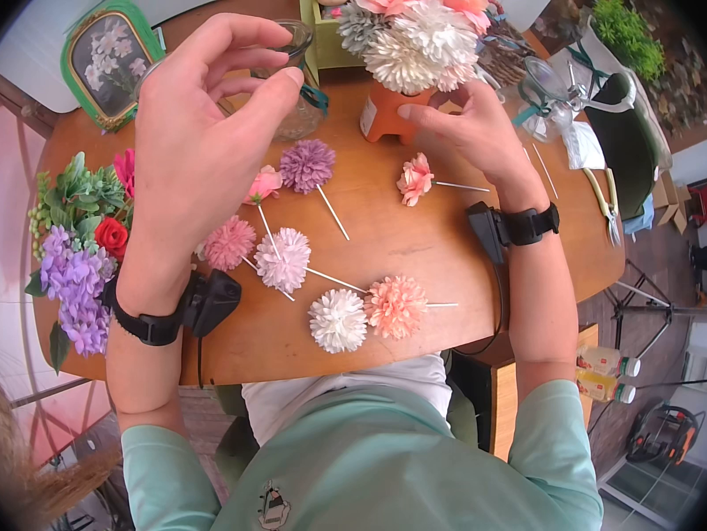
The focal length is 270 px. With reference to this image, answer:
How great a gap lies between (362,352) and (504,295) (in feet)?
0.622

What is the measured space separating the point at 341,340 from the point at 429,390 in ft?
1.056

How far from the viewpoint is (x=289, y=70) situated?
0.124 meters

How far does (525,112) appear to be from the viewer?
0.713 ft

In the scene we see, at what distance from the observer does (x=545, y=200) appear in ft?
0.698

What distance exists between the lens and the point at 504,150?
0.672 feet

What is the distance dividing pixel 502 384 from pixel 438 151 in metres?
0.483

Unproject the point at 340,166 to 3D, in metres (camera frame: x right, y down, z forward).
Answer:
(-0.016, -0.123, 0.320)

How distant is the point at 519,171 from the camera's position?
0.679 ft

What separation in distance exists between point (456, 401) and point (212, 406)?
102.1 centimetres

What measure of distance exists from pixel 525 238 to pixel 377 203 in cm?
17.4

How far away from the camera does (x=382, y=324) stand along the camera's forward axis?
0.861 feet

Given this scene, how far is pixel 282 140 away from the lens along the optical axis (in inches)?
12.03

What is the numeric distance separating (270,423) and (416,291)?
0.409m

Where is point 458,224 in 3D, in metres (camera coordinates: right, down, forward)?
(0.133, -0.052, 0.324)

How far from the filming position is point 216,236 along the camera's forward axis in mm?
260

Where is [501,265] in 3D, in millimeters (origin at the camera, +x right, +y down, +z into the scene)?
(179, -1, 295)

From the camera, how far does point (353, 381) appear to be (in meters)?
0.478
